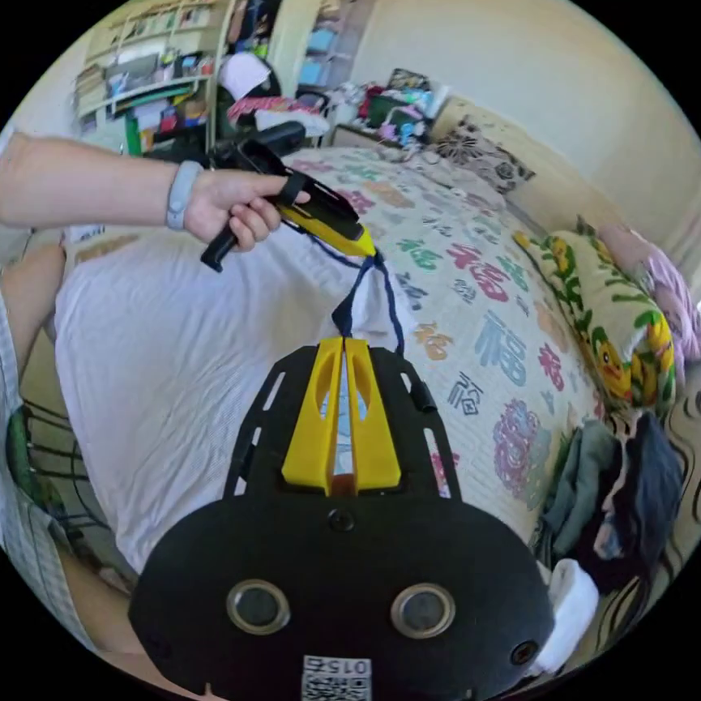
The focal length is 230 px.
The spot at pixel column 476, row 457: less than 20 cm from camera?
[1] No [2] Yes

[1] No

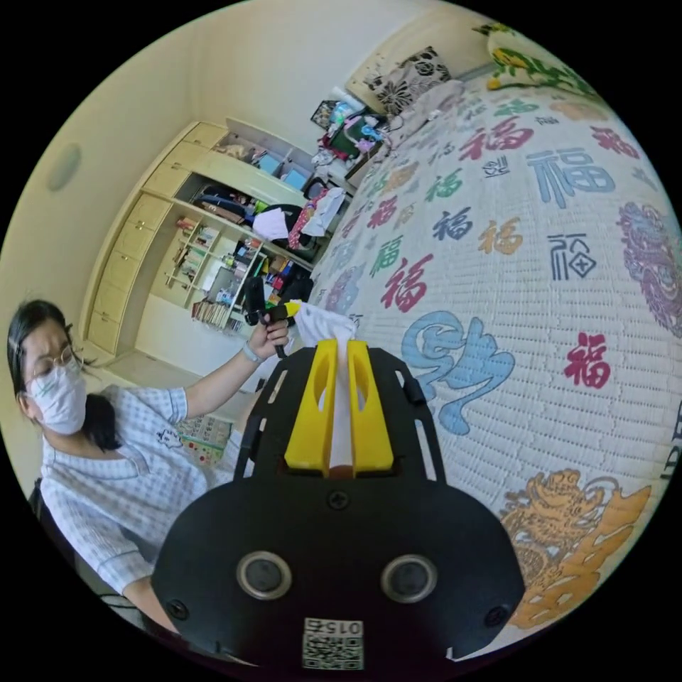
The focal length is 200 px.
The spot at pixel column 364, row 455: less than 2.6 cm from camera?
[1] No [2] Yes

[1] No

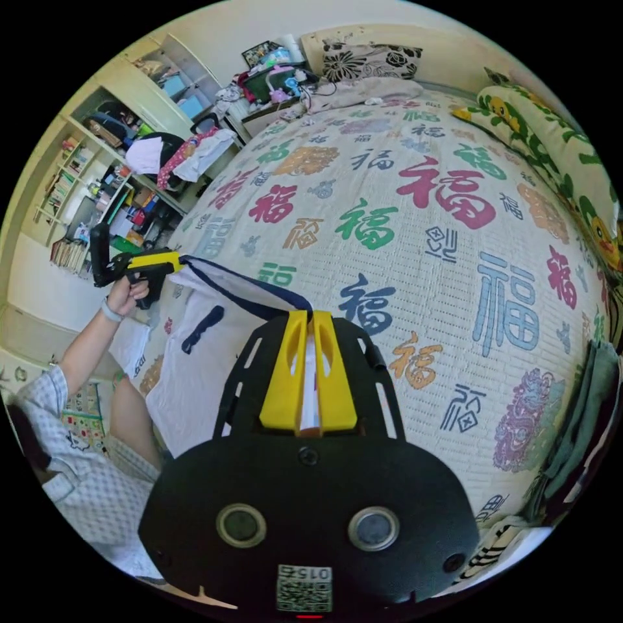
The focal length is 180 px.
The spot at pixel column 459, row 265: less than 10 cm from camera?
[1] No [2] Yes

[1] No

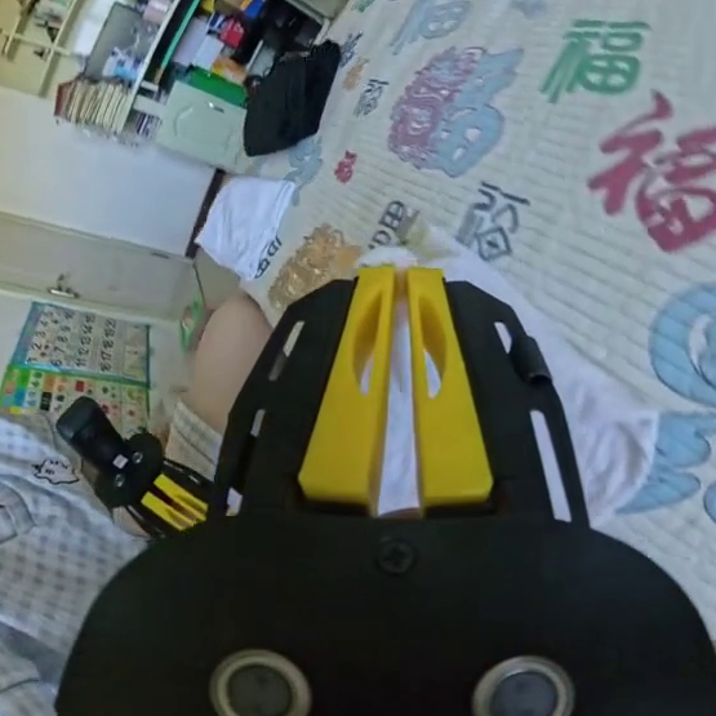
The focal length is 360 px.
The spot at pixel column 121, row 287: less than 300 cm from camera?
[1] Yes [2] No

[1] Yes

